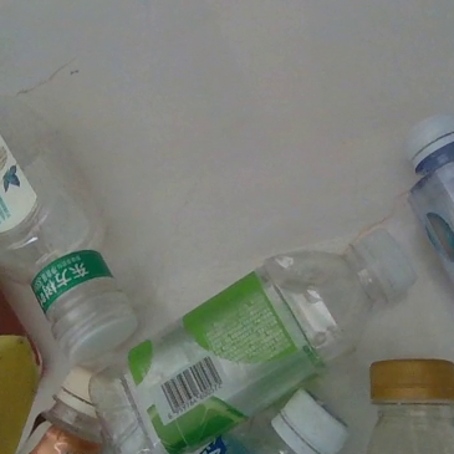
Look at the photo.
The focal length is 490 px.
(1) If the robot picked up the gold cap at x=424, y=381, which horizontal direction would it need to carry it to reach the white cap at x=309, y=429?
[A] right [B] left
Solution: B
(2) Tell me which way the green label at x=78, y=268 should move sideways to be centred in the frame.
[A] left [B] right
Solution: B
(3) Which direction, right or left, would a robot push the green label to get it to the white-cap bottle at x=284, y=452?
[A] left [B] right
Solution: B
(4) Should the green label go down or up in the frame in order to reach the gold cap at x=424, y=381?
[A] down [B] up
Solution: A
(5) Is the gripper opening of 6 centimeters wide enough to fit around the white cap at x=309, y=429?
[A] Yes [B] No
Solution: A
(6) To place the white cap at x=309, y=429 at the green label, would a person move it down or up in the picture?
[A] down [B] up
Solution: B
